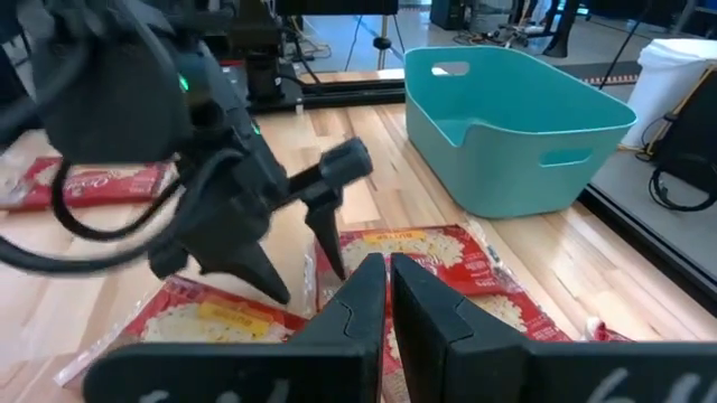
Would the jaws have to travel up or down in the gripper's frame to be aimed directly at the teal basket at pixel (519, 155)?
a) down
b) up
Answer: a) down
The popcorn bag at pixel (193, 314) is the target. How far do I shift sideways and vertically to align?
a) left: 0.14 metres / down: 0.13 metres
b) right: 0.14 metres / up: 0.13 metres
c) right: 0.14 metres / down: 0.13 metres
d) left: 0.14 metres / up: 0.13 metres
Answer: a) left: 0.14 metres / down: 0.13 metres
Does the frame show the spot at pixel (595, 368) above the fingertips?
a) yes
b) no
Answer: b) no
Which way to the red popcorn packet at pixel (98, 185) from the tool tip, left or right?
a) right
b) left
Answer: b) left
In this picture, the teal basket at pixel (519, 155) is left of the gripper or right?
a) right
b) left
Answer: a) right
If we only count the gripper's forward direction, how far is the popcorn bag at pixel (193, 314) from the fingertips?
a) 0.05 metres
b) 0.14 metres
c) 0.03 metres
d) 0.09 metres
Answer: b) 0.14 metres
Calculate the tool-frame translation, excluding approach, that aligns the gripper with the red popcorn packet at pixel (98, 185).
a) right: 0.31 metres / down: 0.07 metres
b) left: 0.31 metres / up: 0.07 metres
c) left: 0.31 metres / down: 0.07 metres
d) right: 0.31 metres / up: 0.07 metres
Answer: c) left: 0.31 metres / down: 0.07 metres
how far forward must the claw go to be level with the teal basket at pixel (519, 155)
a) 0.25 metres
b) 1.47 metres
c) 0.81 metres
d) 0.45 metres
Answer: a) 0.25 metres
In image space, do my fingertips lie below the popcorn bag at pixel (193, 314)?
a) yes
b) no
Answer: b) no
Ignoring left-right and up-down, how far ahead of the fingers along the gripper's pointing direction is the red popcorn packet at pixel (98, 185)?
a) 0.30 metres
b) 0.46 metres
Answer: a) 0.30 metres
